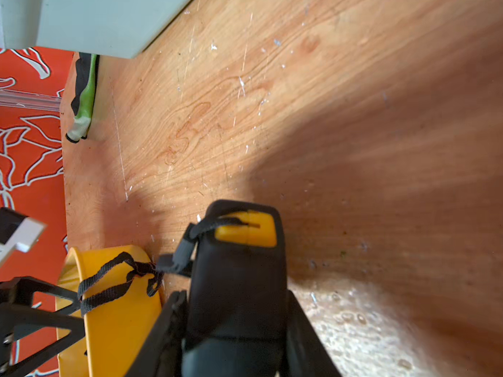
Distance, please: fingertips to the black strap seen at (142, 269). Approx. 0.167 meters
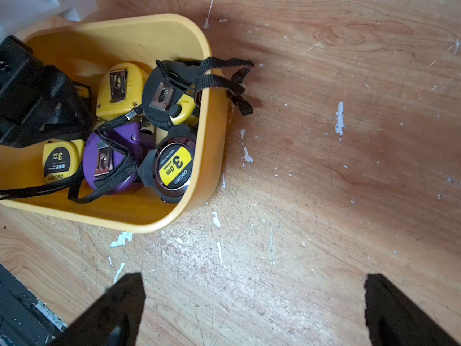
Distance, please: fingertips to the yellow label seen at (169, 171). Approx. 0.138 meters
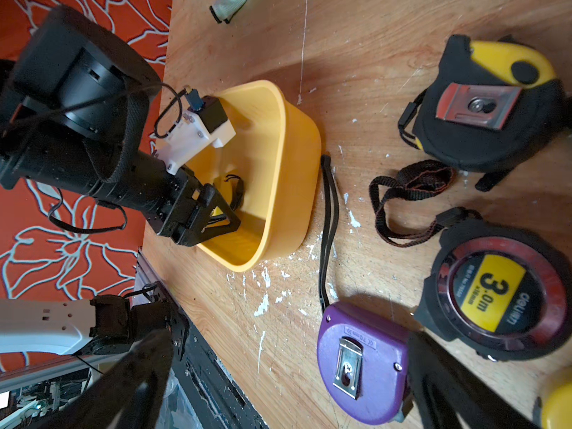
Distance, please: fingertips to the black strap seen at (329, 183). Approx. 0.154 meters
